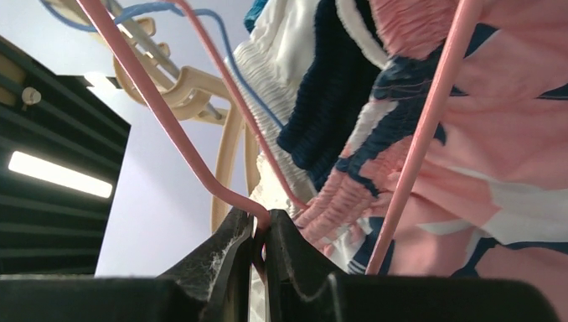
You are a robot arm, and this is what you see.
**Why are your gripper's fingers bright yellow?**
They aren't; they're black.

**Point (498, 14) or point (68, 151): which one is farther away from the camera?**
point (68, 151)

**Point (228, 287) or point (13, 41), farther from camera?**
point (13, 41)

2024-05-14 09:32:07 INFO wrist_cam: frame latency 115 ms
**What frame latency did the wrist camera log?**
The wrist camera logged a frame latency of 115 ms.

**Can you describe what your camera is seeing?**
My dark gripper is at a thin pink wire, with patterned and plain clothes hanging nearby, a beige plastic frame behind them and a lit tube light off to the side.

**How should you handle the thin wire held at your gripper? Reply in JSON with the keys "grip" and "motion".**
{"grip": "firm enough to stop the wire slipping, but not so hard that it bends", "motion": "slow and smooth, keeping clear of nearby cloth and wires"}

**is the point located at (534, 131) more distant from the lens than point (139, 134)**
no

